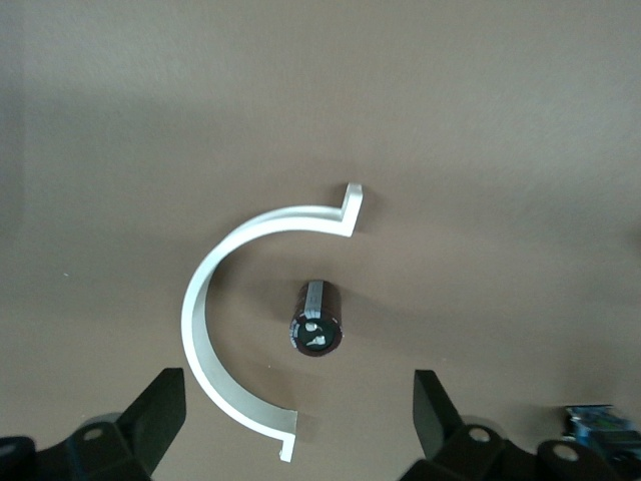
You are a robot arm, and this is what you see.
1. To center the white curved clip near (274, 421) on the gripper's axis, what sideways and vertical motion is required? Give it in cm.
left: 2.4cm, down: 7.1cm
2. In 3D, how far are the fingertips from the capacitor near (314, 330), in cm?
5.4cm
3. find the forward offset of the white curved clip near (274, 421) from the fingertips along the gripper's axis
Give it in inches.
4.0in
